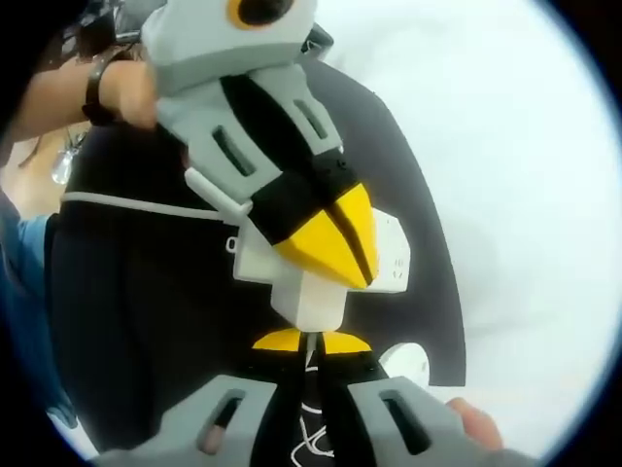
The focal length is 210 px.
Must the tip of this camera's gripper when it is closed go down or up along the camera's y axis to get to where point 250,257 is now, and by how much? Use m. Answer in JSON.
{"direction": "up", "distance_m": 0.040}

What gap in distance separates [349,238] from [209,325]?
11.9 cm

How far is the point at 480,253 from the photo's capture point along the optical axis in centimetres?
36.3

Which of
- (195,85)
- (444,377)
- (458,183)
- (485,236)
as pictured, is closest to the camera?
(195,85)

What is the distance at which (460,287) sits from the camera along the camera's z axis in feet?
1.319

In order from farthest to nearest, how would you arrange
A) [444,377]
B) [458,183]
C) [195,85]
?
[458,183] → [444,377] → [195,85]

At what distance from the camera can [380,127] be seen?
44.3 cm

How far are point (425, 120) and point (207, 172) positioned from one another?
0.631 m

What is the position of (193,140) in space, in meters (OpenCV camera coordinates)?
(-0.046, -0.037, 0.064)

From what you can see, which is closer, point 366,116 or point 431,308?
point 431,308

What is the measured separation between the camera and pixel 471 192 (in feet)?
1.250

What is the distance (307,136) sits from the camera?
3.58 inches

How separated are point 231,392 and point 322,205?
0.088 metres

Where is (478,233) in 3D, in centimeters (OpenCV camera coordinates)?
(39.3, -0.3, 36.9)

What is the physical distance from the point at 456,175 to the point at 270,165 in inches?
20.56

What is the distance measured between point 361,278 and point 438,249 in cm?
38.1

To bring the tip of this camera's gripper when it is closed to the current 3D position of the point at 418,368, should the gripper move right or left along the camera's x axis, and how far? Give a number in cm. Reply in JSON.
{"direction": "right", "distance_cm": 13.7}

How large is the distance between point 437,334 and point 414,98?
0.647 metres

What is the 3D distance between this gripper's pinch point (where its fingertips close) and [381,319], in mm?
129

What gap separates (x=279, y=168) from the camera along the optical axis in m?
0.086

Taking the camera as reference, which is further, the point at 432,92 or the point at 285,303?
the point at 432,92

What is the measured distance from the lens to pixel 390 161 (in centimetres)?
38.9

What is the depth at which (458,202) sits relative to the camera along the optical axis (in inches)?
16.35

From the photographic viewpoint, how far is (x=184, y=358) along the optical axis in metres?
0.108

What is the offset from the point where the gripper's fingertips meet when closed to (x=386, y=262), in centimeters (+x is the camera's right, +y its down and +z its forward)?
(6.8, -2.7, 8.2)

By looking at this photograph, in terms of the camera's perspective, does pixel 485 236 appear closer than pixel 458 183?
Yes

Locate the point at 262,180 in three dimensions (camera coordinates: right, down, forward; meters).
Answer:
(-0.020, -0.022, 0.079)
